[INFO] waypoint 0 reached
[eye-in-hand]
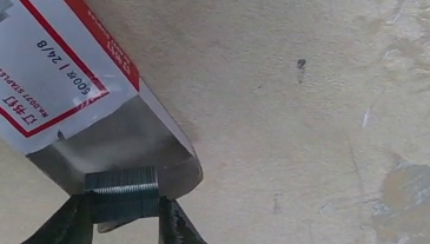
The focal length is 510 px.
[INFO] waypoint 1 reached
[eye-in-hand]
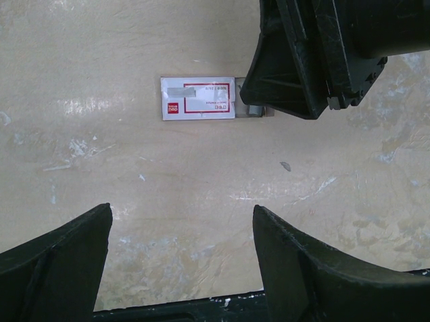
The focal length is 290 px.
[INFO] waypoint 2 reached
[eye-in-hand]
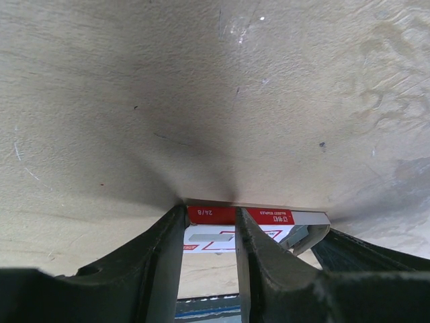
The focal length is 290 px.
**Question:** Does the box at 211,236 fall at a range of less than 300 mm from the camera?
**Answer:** yes

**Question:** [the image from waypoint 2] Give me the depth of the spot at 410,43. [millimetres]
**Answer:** 89

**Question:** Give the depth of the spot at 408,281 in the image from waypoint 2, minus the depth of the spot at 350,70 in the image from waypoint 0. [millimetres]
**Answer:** -119

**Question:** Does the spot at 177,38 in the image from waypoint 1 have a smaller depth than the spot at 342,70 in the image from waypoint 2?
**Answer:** no

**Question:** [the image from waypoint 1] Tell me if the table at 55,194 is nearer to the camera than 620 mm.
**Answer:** yes

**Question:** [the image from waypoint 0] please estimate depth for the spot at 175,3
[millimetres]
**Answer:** 126

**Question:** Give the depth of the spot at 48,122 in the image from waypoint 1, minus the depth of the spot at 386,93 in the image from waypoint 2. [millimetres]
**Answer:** 157

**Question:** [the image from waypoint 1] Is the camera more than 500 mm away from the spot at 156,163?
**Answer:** no

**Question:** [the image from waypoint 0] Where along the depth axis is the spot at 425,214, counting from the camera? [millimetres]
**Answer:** 211

